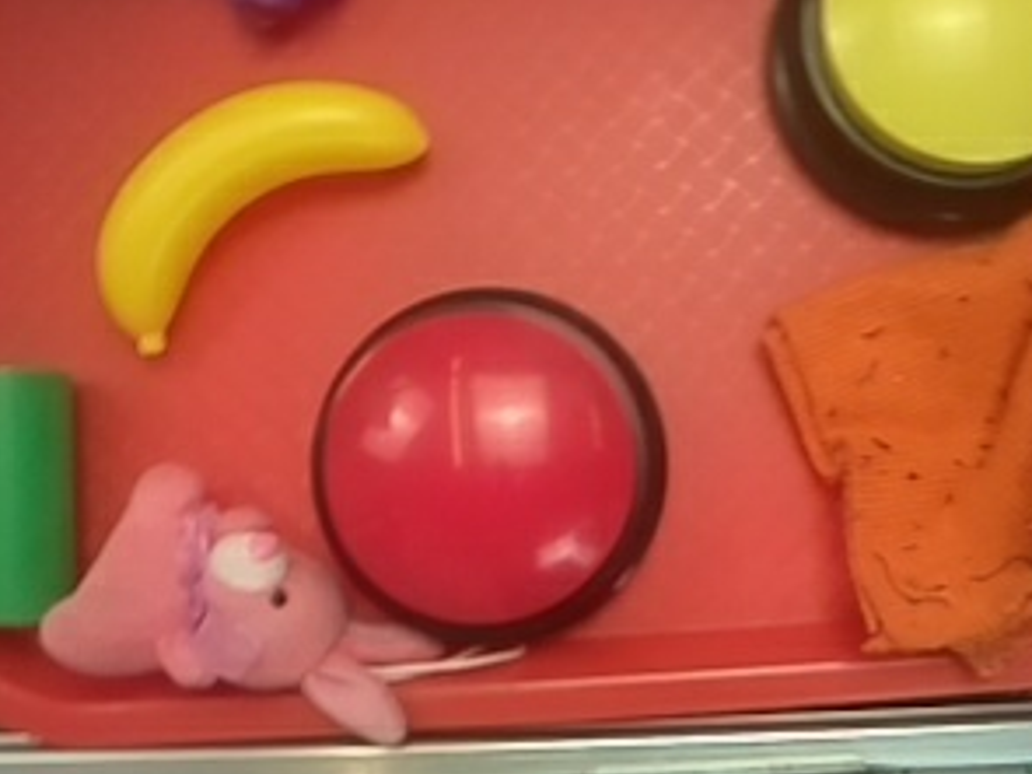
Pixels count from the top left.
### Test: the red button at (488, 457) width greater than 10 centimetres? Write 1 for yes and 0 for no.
0

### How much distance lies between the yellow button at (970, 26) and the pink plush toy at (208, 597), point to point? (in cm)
21.6 centimetres

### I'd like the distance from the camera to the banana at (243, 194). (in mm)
273 millimetres

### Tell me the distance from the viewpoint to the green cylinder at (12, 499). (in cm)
26.1 centimetres

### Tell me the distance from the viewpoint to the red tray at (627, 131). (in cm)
29.3 centimetres

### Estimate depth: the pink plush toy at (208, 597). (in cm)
25.8 centimetres

